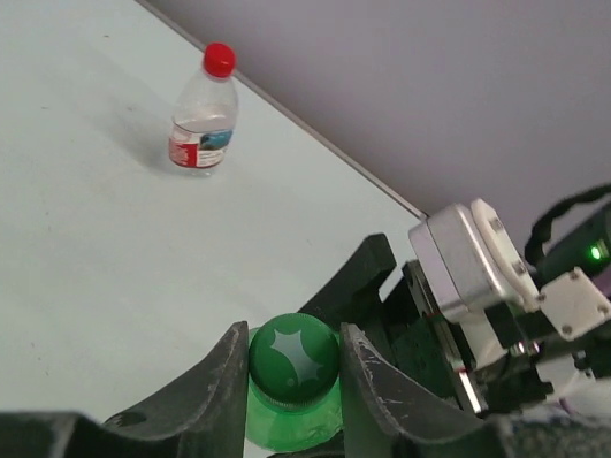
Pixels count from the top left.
A helper must lay a rope straight from the camera to one object. Which requires the longest rope, the red cap located at 220,58 or the green bottle located at 293,399? Answer: the red cap
Is it false that the red cap located at 220,58 is closer to the camera than the green cap located at 293,350? Answer: yes
